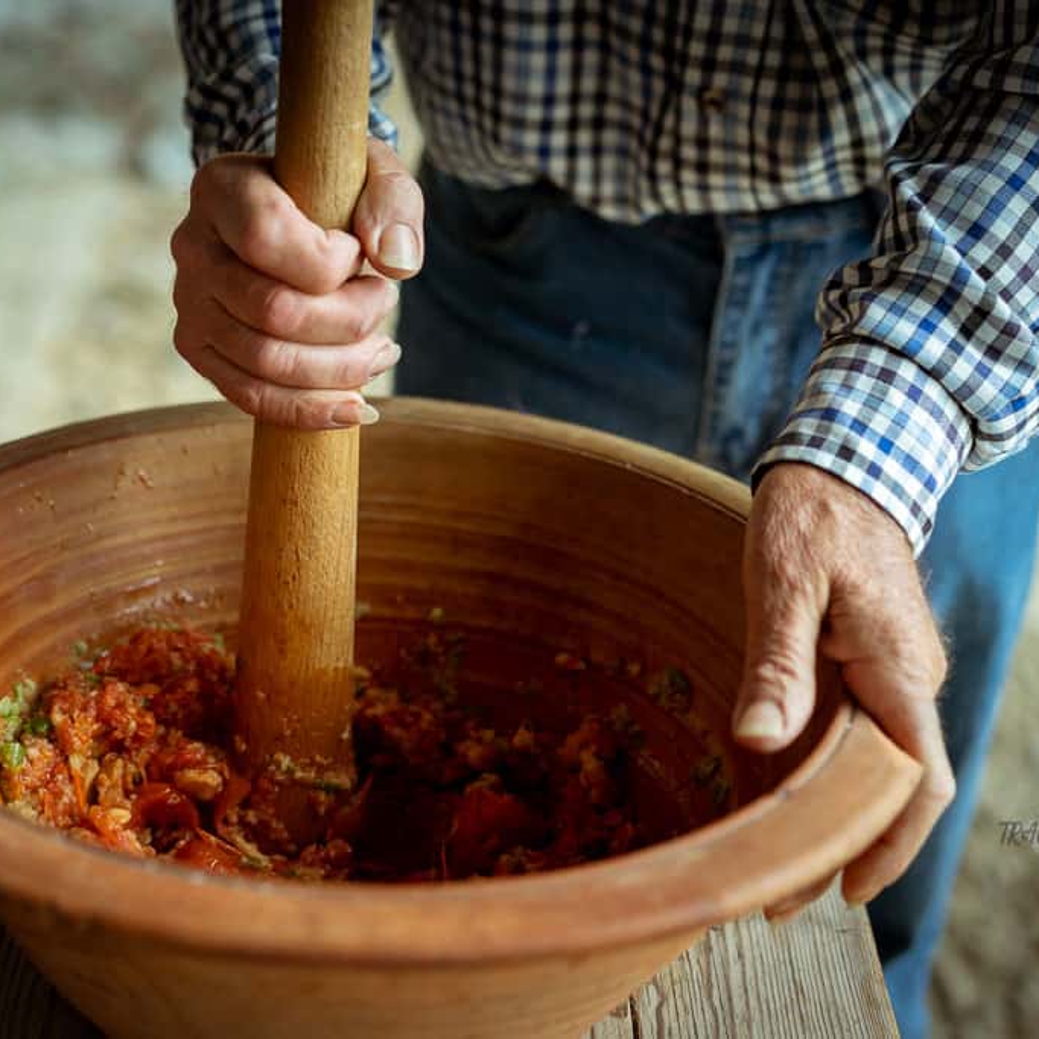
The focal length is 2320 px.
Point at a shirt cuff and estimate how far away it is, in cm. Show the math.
Location: (878, 432)
Opposite edges: (808, 378), (948, 489)
Apparent size = sqrt((948 - 808)^2 + (489 - 378)^2) = 179 px
Actual size ≈ 8.4 cm
Distance from the camera = focal length * actual size / apparent size = 2320 * 8.4 / 179 = 108.9 cm
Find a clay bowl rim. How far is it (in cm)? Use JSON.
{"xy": [301, 911], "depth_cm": 85.1}
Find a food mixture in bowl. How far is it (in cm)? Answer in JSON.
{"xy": [378, 822], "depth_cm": 118.1}
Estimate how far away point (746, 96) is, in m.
1.322
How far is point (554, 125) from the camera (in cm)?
138.6
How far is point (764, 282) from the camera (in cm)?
139.5
